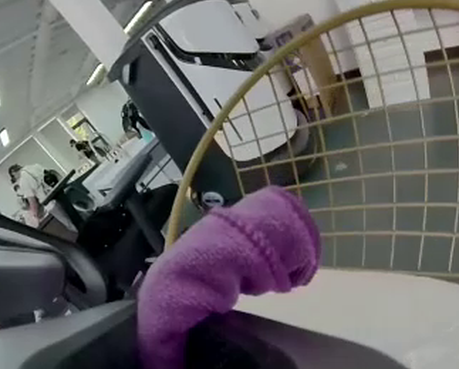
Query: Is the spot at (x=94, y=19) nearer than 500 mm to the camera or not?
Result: No
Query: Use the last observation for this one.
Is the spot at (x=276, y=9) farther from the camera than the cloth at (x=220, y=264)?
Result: Yes
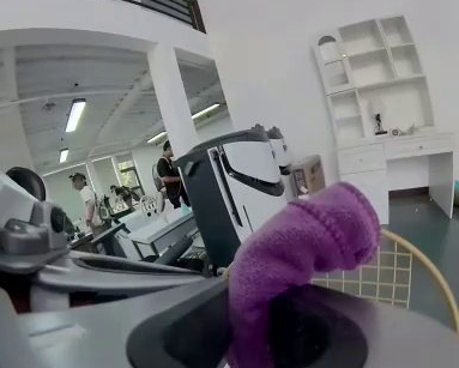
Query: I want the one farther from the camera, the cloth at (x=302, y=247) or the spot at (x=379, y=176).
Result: The spot at (x=379, y=176)
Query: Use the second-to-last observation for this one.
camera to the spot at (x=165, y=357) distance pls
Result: 71 mm
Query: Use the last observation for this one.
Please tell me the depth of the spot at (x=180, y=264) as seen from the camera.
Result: 894 mm
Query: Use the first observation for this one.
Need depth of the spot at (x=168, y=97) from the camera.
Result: 952 mm
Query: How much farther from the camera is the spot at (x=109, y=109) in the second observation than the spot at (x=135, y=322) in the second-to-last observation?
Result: 3289 mm
